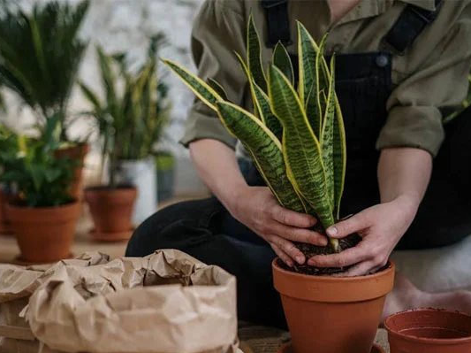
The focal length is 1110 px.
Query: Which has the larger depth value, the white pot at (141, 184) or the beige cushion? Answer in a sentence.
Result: It would be the white pot.
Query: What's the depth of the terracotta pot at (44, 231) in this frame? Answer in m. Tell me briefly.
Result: About 2.34 meters.
